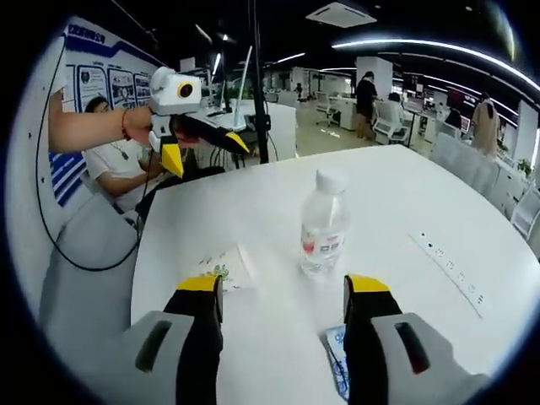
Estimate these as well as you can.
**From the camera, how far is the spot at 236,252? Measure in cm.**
About 22.6 centimetres.

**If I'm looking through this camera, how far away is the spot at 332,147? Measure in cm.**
293.9 centimetres from the camera.

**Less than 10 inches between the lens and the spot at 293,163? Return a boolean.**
false

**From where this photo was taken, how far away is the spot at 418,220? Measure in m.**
0.340 metres, roughly.

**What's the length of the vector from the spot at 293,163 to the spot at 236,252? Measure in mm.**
Looks like 437 millimetres.

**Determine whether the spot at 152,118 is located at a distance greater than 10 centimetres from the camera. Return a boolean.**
true

